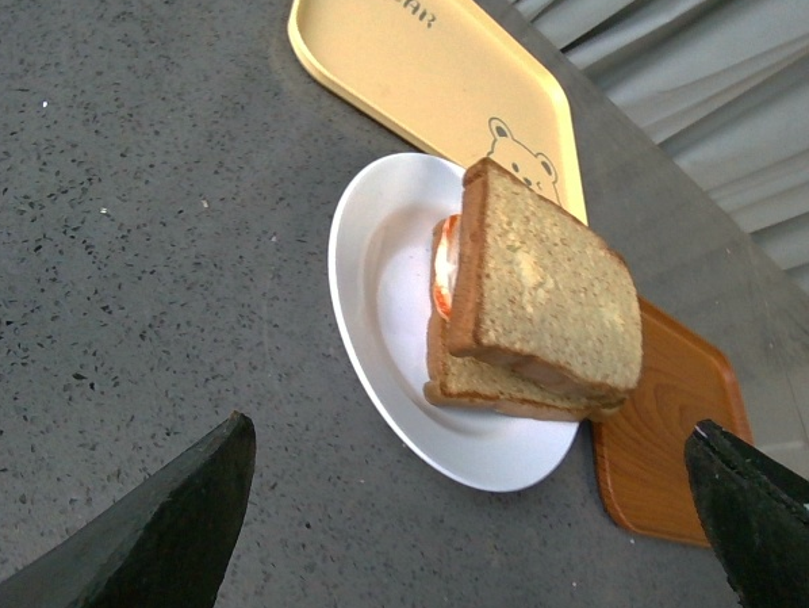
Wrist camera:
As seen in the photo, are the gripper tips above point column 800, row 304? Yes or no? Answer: No.
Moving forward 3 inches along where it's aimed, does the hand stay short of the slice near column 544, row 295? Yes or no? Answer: yes
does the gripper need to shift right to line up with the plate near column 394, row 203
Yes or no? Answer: no
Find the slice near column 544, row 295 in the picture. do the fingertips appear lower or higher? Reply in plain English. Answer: The fingertips are lower in the picture.
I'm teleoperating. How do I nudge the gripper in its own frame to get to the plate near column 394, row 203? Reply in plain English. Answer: It's 0.9 inches left, 1.1 inches down and 8.7 inches forward in the gripper's frame.
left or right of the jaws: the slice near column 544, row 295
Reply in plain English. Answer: Hmm, right.
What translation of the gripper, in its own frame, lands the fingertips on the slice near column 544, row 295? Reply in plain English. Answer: The TCP reaches the slice near column 544, row 295 after a tool-frame translation of 2.3 inches right, 2.6 inches down and 7.2 inches forward.
